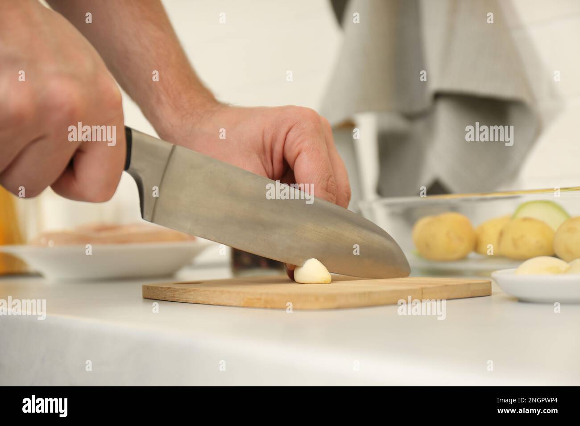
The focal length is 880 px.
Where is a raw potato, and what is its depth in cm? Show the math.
Location: (444, 236)
Opposite edges: (413, 237), (475, 236)
Size in the image = sqrt((475 - 413)**2 + (237 - 236)**2) = 62 px
Actual size ~ 5.7 cm
Distance from the camera = focal length * actual size / size in the image = 880 * 5.7 / 62 = 80.9 cm
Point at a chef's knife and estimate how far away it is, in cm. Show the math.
Location: (254, 213)
Opposite edges: (125, 167), (408, 269)
Size in the image = sqrt((408 - 125)**2 + (269 - 167)**2) = 301 px
Actual size ~ 21.7 cm
Distance from the camera = focal length * actual size / size in the image = 880 * 21.7 / 301 = 63.4 cm
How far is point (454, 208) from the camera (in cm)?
79.8
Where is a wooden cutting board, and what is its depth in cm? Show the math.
Location: (316, 292)
Opposite edges: (142, 292), (490, 289)
Size in the image = sqrt((490 - 142)**2 + (292 - 289)**2) = 348 px
Actual size ~ 24.0 cm
Distance from the camera = focal length * actual size / size in the image = 880 * 24.0 / 348 = 60.7 cm
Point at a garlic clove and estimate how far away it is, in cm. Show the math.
Location: (312, 273)
Opposite edges: (294, 272), (330, 275)
Size in the image = sqrt((330 - 294)**2 + (275 - 272)**2) = 36 px
Actual size ~ 2.6 cm
Distance from the camera = focal length * actual size / size in the image = 880 * 2.6 / 36 = 63.6 cm
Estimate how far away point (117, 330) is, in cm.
52.2
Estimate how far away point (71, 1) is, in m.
0.819
